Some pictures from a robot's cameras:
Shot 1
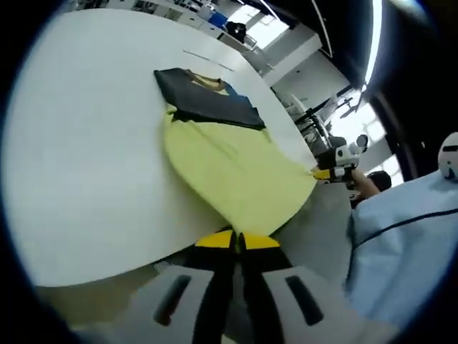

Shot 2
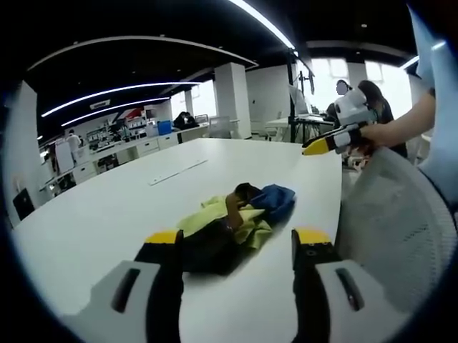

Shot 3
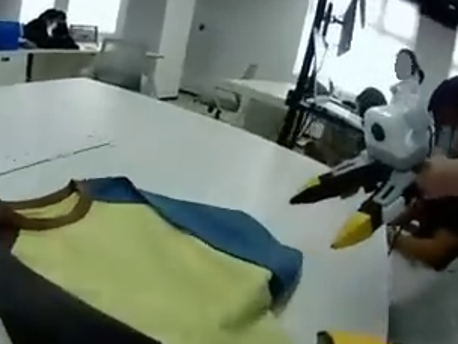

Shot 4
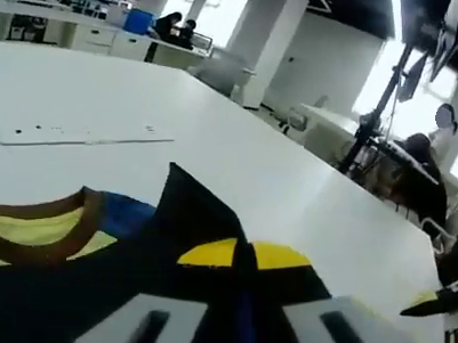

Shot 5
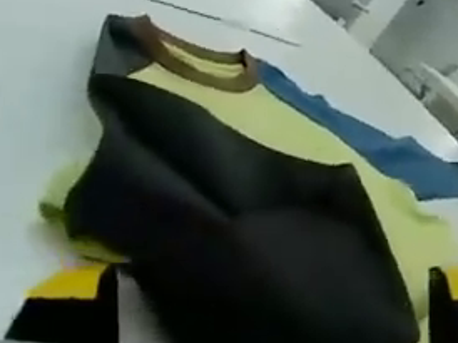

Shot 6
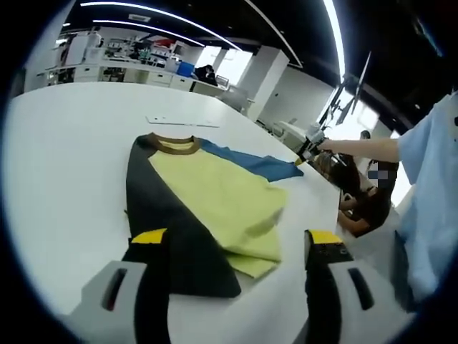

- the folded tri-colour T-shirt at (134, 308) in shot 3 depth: 24.9 cm
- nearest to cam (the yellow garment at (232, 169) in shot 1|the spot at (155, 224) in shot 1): the spot at (155, 224) in shot 1
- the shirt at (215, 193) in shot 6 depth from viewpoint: 26.8 cm
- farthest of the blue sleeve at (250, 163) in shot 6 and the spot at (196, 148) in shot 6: the blue sleeve at (250, 163) in shot 6
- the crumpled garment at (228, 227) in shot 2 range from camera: 21.7 cm
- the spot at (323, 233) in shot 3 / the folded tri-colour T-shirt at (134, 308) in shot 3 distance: 35.6 cm
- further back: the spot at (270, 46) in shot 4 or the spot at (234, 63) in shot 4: the spot at (270, 46) in shot 4
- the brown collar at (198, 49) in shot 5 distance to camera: 31.9 cm
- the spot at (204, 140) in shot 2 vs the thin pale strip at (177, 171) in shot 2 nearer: the thin pale strip at (177, 171) in shot 2
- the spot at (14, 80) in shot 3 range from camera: 200.6 cm
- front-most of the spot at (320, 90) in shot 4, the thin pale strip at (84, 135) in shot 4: the thin pale strip at (84, 135) in shot 4
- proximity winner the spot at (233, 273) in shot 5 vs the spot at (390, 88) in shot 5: the spot at (233, 273) in shot 5
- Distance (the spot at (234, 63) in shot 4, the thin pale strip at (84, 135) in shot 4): 267.3 cm
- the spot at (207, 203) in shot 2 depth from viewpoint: 35.3 cm
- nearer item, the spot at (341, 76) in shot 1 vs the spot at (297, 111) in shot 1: the spot at (297, 111) in shot 1
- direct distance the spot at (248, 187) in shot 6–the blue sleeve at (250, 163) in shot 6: 11.9 cm
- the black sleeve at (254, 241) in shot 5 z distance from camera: 14.3 cm
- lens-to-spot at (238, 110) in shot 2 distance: 439.7 cm
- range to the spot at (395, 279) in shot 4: 28.4 cm
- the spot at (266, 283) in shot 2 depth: 15.6 cm
